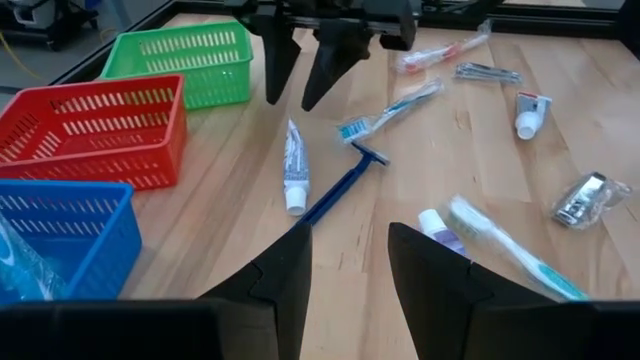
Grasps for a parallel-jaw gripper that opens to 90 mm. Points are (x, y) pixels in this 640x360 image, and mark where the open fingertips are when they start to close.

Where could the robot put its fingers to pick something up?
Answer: [[507, 113], [548, 125]]

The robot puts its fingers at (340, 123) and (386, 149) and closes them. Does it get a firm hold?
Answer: Yes

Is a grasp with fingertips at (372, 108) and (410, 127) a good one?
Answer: Yes

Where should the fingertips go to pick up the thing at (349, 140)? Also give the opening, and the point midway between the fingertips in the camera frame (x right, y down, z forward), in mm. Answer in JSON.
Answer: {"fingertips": [[358, 118], [407, 135]], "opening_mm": 56, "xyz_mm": [63, -60, 340]}

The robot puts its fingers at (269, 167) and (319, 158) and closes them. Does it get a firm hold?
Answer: Yes

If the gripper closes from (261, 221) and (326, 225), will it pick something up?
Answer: No

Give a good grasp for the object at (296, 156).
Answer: [[272, 173], [319, 170]]

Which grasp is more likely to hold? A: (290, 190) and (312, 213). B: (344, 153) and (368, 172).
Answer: B

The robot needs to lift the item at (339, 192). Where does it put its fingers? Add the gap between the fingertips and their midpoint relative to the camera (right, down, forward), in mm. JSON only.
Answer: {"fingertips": [[321, 187], [388, 144]], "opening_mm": 86, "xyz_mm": [32, -17, 302]}

